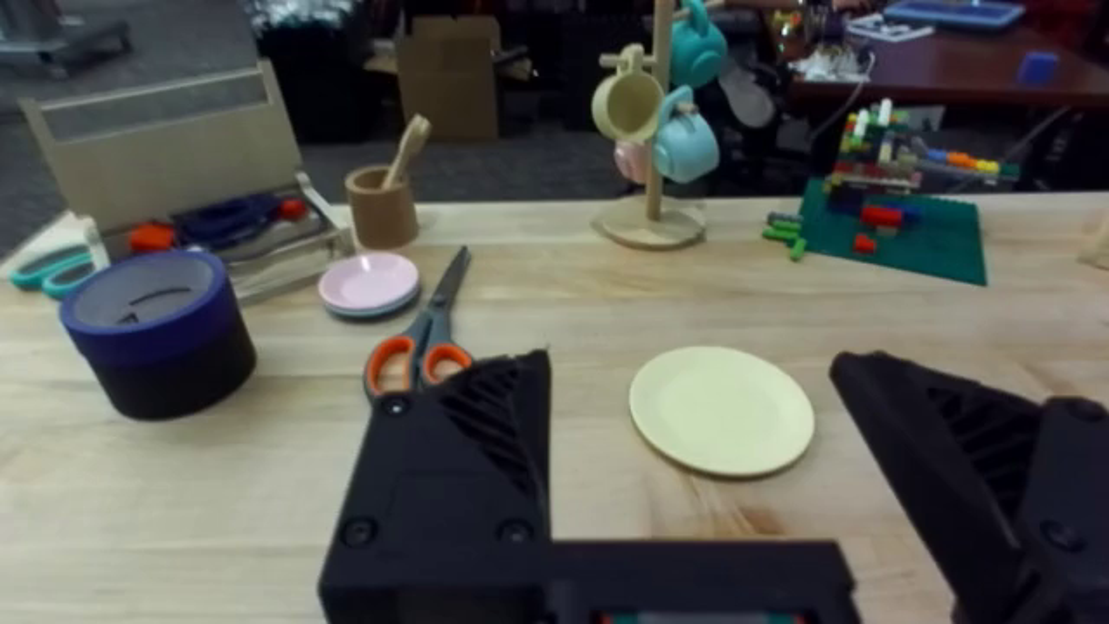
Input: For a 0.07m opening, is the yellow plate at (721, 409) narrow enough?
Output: no
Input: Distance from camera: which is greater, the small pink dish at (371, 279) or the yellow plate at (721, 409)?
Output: I think the small pink dish.
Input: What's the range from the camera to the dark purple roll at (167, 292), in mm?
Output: It's about 450mm away.
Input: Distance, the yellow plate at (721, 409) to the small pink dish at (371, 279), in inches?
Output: About 11.8in.
